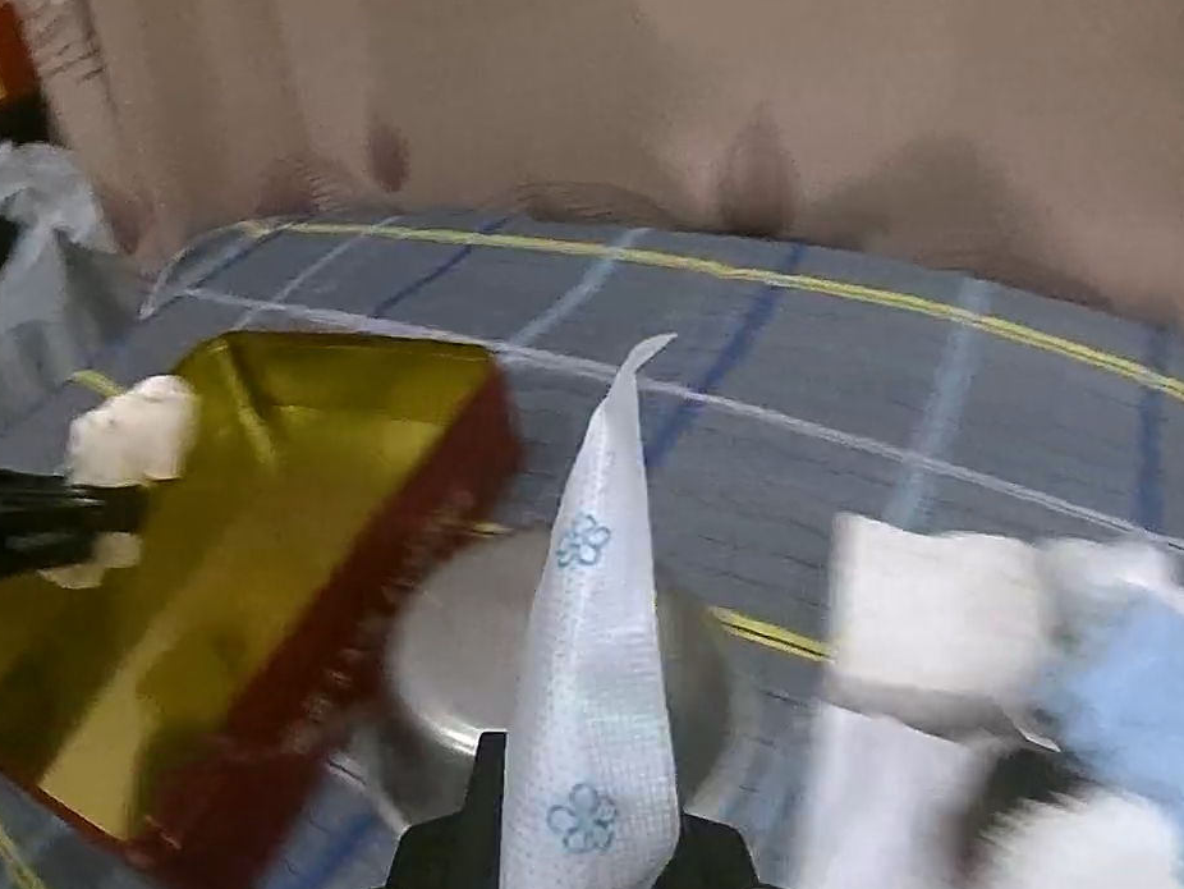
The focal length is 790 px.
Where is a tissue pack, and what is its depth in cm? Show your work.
Pixel: (595, 713)
Opposite edges: (507, 738), (674, 747)
Size in pixels = √((674 - 507)² + (747 - 738)²) = 167 px
Physical size ≈ 2.1 cm
Depth = focal length · physical size / size in pixels = 790 · 2.1 / 167 = 9.9 cm
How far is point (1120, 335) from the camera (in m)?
0.324
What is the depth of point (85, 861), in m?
0.223
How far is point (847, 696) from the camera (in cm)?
21.3
